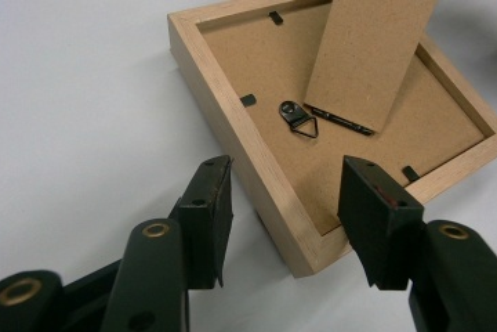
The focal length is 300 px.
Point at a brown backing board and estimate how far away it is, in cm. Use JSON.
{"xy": [374, 28], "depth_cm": 12.8}
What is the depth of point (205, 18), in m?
0.132
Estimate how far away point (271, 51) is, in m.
0.141
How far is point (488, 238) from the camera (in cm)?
15.4
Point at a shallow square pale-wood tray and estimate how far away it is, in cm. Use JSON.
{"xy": [242, 56], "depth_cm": 13.7}
